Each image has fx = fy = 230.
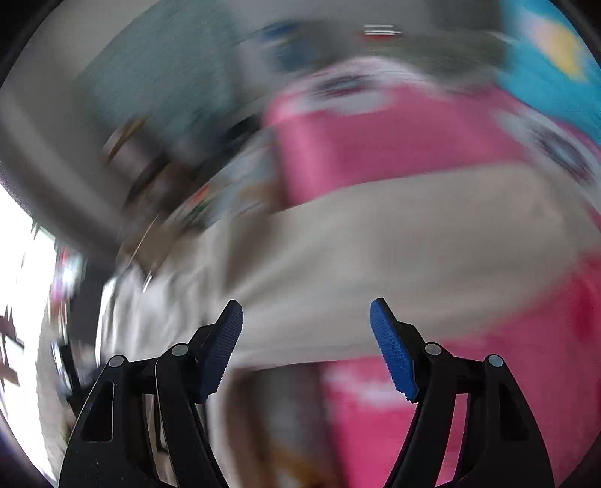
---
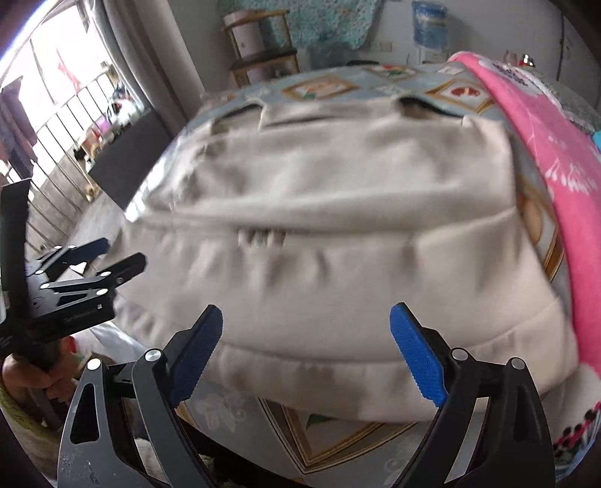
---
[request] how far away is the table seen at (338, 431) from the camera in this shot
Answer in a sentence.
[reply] The estimated depth of the table seen at (338, 431) from the camera is 11.7 cm.
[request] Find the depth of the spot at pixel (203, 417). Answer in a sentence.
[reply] The camera is separated from the spot at pixel (203, 417) by 13.3 cm.
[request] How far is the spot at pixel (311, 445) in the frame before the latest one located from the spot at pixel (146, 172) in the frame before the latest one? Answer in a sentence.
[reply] The spot at pixel (146, 172) in the frame before the latest one lies at a distance from the spot at pixel (311, 445) in the frame before the latest one of about 166.8 cm.
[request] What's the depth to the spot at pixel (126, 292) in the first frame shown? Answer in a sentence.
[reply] The spot at pixel (126, 292) in the first frame shown lies at roughly 41.2 cm from the camera.
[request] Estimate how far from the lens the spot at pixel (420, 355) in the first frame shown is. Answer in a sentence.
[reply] By my estimate, the spot at pixel (420, 355) in the first frame shown is 7.0 cm from the camera.
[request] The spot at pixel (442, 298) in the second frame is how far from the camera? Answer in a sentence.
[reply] The spot at pixel (442, 298) in the second frame appears at a camera distance of 13.9 cm.
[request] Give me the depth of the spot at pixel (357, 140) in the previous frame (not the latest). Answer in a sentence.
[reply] The camera sees the spot at pixel (357, 140) in the previous frame (not the latest) at a depth of 27.0 cm.
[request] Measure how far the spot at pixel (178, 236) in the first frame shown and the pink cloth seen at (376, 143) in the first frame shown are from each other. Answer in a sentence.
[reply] The pink cloth seen at (376, 143) in the first frame shown lies at a distance from the spot at pixel (178, 236) in the first frame shown of about 35.8 cm.
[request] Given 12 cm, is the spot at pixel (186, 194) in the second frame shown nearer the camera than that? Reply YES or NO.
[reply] NO
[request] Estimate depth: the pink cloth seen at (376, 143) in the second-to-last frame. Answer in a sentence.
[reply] In camera coordinates, the pink cloth seen at (376, 143) in the second-to-last frame has a depth of 25.7 cm.
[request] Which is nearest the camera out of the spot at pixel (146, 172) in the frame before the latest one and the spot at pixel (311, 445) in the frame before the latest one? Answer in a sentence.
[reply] Of the spot at pixel (311, 445) in the frame before the latest one and the spot at pixel (146, 172) in the frame before the latest one, the one nearer the lens is the spot at pixel (311, 445) in the frame before the latest one.
